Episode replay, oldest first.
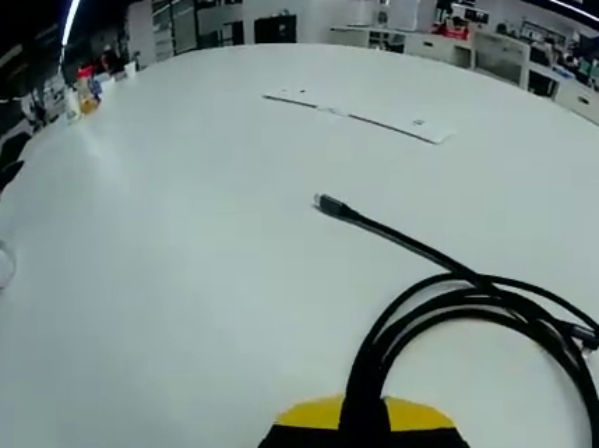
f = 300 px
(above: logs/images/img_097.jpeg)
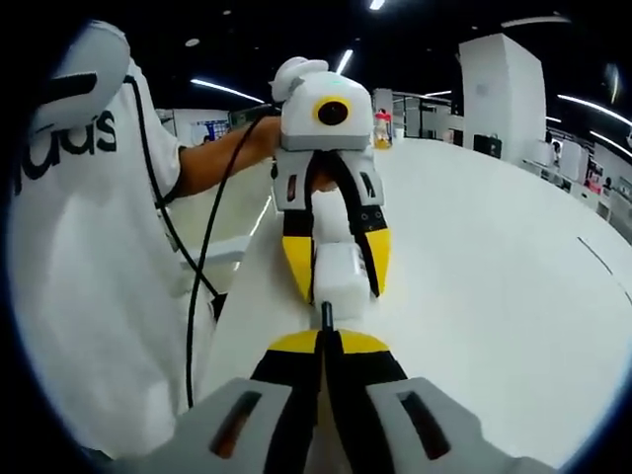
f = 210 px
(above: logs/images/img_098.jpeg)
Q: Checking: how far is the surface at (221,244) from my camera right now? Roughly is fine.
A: roughly 0.38 m
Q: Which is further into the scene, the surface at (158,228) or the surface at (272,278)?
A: the surface at (158,228)
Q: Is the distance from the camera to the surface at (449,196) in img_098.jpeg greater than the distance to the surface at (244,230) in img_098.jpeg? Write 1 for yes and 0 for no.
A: 0
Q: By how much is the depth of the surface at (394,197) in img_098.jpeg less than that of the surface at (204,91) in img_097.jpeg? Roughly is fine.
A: 0.24 m
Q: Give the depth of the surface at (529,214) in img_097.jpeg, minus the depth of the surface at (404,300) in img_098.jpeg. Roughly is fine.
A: 0.05 m
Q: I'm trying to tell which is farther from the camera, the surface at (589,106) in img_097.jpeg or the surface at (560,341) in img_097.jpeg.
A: the surface at (589,106) in img_097.jpeg
